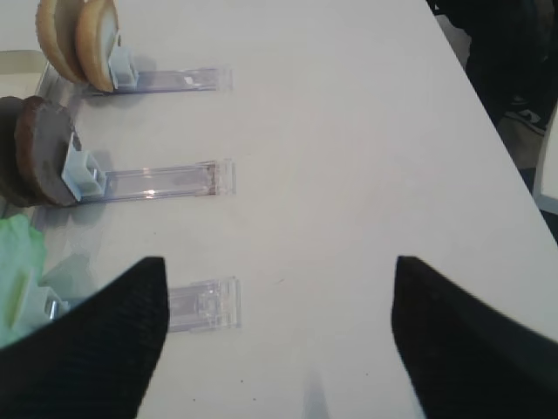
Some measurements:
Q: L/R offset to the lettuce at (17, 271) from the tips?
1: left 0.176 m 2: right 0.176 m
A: 1
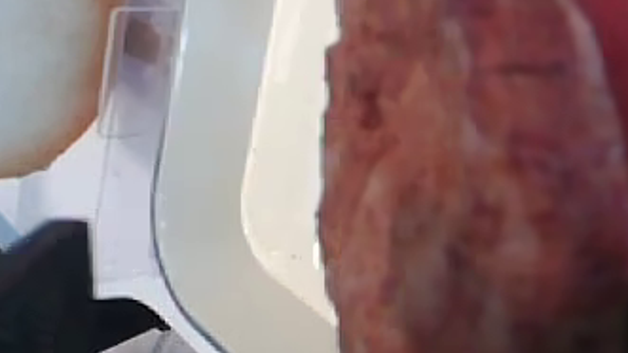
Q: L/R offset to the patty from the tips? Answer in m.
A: right 0.016 m
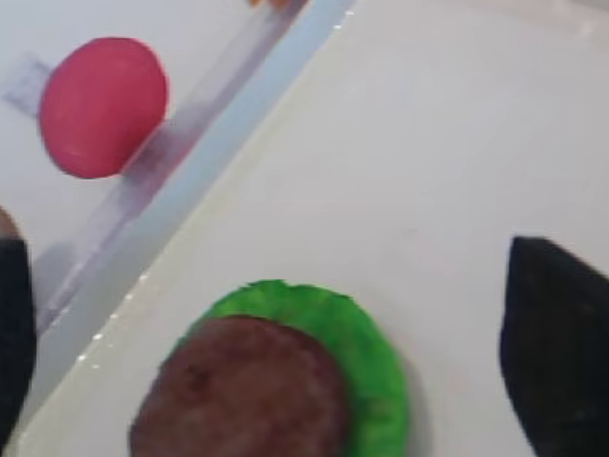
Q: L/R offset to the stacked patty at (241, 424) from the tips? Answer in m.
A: left 0.010 m
